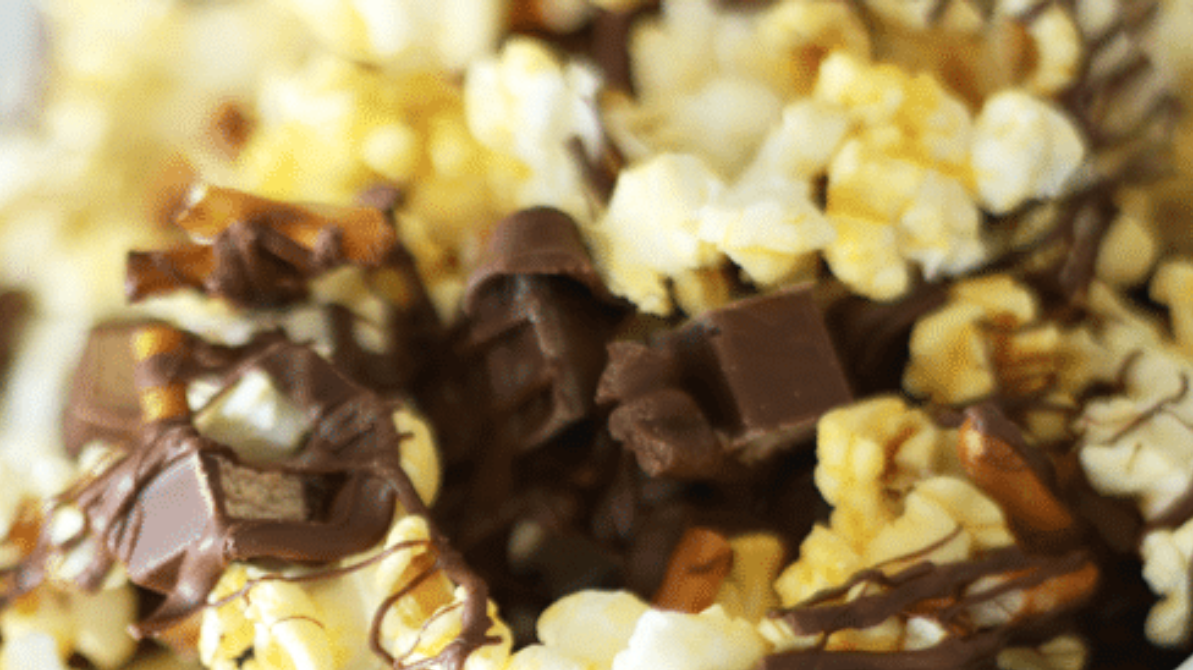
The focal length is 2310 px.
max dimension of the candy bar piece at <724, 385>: 1.1 inches
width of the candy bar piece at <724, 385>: 0.7 inches
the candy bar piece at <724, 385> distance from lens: 10.9 inches
